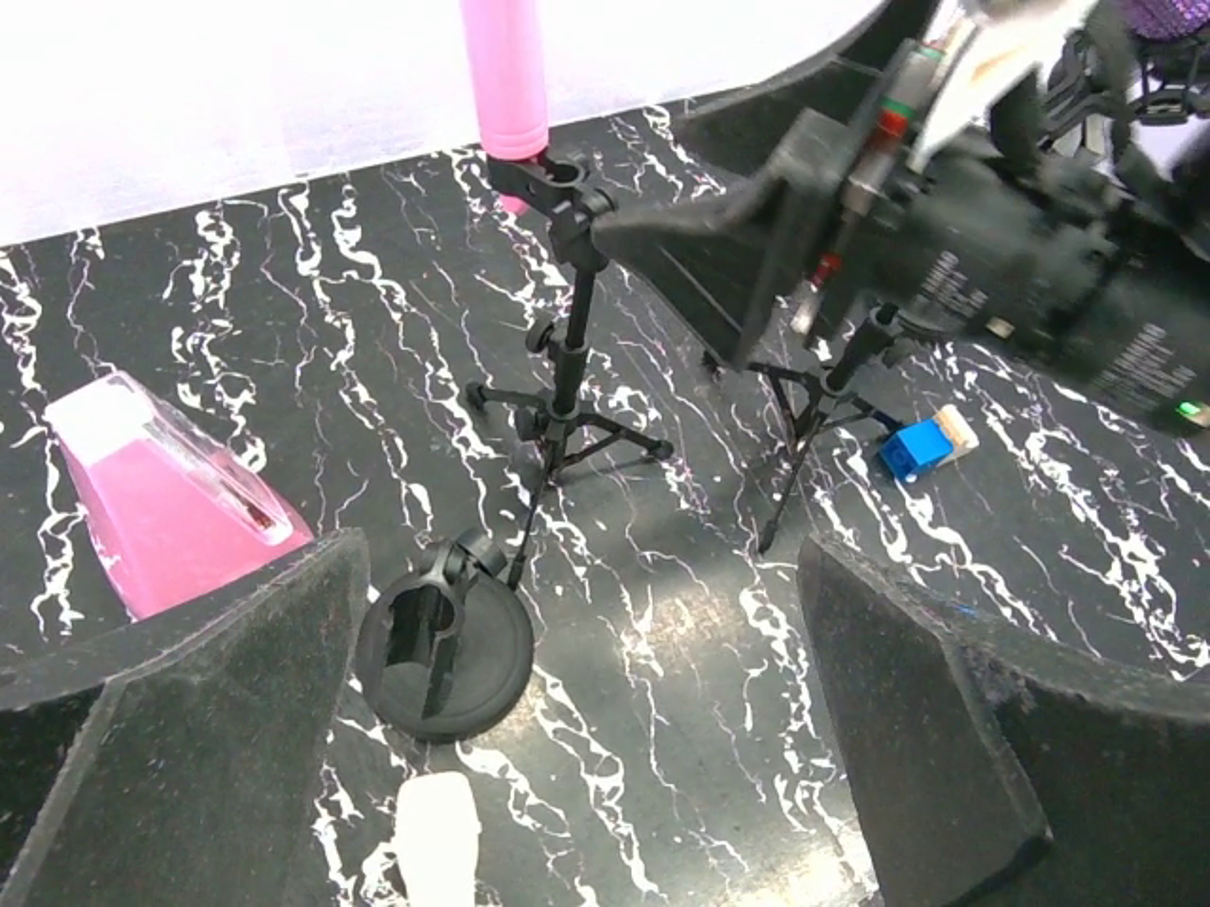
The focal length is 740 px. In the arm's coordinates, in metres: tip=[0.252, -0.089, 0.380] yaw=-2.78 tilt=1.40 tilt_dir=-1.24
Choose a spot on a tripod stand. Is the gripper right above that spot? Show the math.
Tripod stand: at (549, 416)
Where the gripper would land: (502, 776)
Error right in the picture: about 0.013 m
Error up in the picture: about 0.205 m
Picture right, in the arm's axes = (cos(yaw), sin(yaw)) = (cos(-2.78), sin(-2.78)) = (-0.935, -0.354)
Picture up, in the arm's axes = (-sin(yaw), cos(yaw)) = (0.354, -0.935)
Move = error right * picture right + error up * picture up = 0.013 * (-0.935, -0.354) + 0.205 * (0.354, -0.935) = (0.060, -0.196) m
New position = tip + move = (0.252, -0.089) + (0.060, -0.196) = (0.312, -0.285) m
Distance to move = sqrt(0.060^2 + (-0.196)^2) = 0.205 m
Lined up (within 0.02 m)? 0.205 >= 0.02, so no
